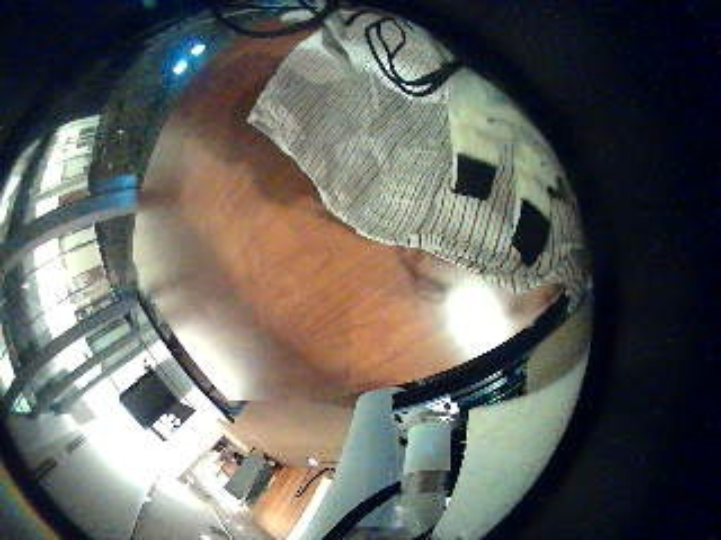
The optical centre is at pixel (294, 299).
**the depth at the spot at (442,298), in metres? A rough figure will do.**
~0.13 m.

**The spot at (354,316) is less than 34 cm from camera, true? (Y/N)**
Y.

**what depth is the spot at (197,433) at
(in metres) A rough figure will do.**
~3.88 m.

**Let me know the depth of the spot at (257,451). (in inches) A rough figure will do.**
~145 in.

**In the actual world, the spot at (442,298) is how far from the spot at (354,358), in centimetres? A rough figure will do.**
~13 cm.

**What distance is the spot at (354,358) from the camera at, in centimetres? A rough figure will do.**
~20 cm.

